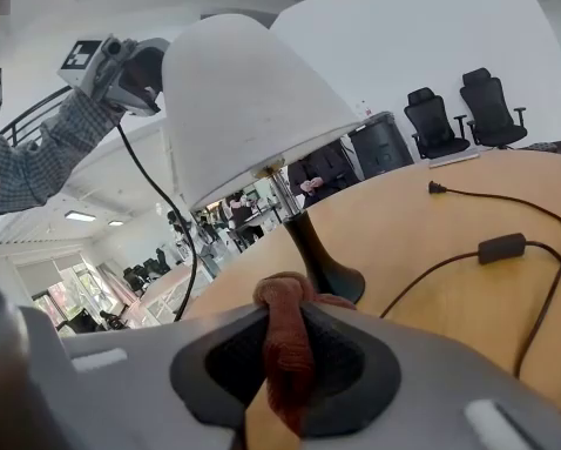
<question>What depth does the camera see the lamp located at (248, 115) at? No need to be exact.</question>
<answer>10 centimetres.</answer>
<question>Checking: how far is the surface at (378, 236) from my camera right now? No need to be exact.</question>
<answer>29 centimetres.</answer>
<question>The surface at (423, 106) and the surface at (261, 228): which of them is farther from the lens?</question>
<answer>The surface at (261, 228).</answer>
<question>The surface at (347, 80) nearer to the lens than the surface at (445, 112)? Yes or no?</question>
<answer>No.</answer>
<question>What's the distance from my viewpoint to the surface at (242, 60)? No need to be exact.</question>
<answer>10 centimetres.</answer>
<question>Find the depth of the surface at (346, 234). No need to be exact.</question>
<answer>36 centimetres.</answer>
